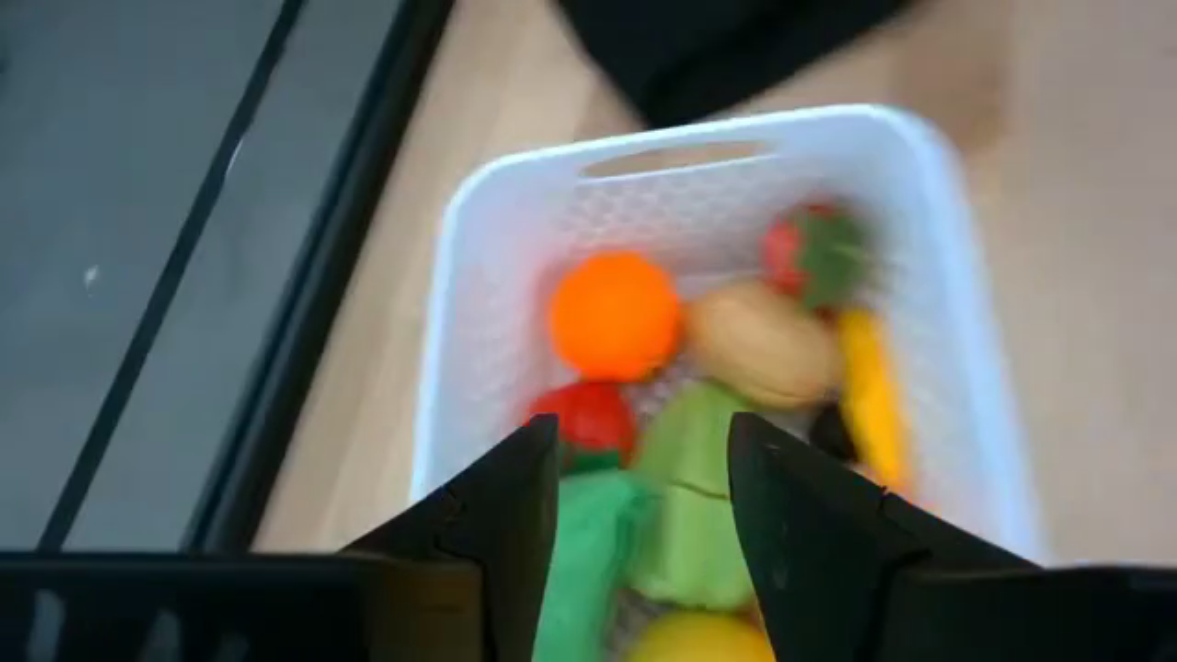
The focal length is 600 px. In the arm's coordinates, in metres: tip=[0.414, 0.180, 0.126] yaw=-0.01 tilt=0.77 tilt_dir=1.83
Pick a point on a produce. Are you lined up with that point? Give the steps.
Produce: pixel (762, 346)
Spot straight below the gripper: (692, 494)
Gap right in the picture ≈ 0.026 m
Gap up in the picture ≈ 0.048 m
Picture right, in the arm's axes = (cos(yaw), sin(yaw)) = (cos(-0.01), sin(-0.01)) = (1.000, -0.010)
Picture up, in the arm's axes = (-sin(yaw), cos(yaw)) = (0.010, 1.000)
Move = gap right × picture right + gap up × picture up = 0.026 × (1.000, -0.010) + 0.048 × (0.010, 1.000) = (0.026, 0.048) m
Target = tip + move = (0.414, 0.180) + (0.026, 0.048) = (0.440, 0.228) m
Length of the move = √(0.026² + 0.048²) = 0.055 m
Lined up (within 0.02 m)? 0.055 ≥ 0.02, so no
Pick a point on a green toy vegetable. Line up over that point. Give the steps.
Green toy vegetable: pixel (688, 570)
Spot straight below the gripper: (692, 494)
Gap right in the picture ≈ -0.002 m
Gap up in the picture ≈ -0.021 m
Picture right, in the arm's axes = (cos(yaw), sin(yaw)) = (cos(-0.01), sin(-0.01)) = (1.000, -0.010)
Picture up, in the arm's axes = (-sin(yaw), cos(yaw)) = (0.010, 1.000)
Move = gap right × picture right + gap up × picture up = -0.002 × (1.000, -0.010) + (-0.021) × (0.010, 1.000) = (-0.002, -0.021) m
Target = tip + move = (0.414, 0.180) + (-0.002, -0.021) = (0.412, 0.159) m
Length of the move = √((-0.002)² + (-0.021)²) = 0.021 m
Lined up already (within 0.02 m)? 0.021 ≥ 0.02, so no
